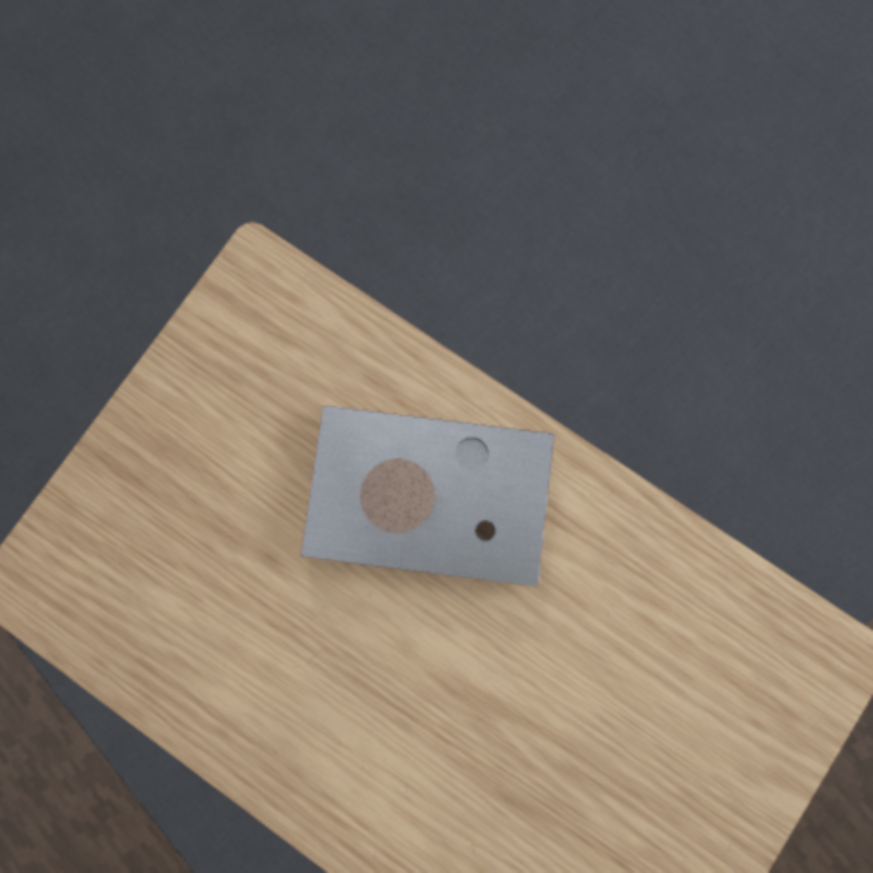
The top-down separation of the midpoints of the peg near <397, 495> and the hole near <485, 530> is 4.7 centimetres.
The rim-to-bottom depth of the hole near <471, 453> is 1.0 centimetres.
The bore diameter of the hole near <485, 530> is 1.0 centimetres.
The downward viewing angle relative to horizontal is 83°.
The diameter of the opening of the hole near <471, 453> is 1.7 centimetres.
